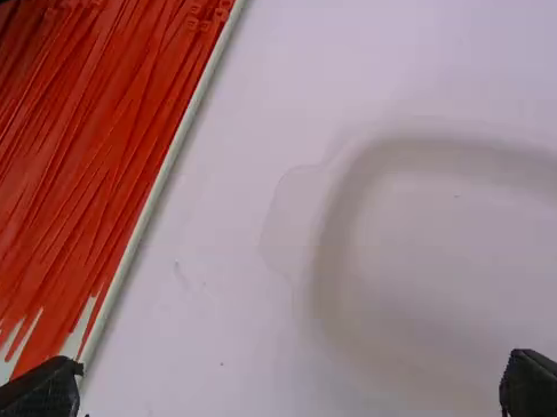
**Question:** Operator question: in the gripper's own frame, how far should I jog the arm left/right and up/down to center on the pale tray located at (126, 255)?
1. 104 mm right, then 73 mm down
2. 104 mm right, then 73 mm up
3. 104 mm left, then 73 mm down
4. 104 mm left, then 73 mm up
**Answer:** 3

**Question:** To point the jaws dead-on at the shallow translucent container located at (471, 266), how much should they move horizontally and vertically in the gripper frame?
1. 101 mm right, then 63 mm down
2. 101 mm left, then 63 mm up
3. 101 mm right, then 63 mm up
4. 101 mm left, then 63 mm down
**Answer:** 1

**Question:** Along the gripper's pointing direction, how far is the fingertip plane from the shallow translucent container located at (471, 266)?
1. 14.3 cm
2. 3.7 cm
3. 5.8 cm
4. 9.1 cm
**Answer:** 1

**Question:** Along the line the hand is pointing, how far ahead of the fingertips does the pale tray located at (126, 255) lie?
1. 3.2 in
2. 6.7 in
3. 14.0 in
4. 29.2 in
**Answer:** 2

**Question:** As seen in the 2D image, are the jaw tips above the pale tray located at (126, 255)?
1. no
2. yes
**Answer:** 1

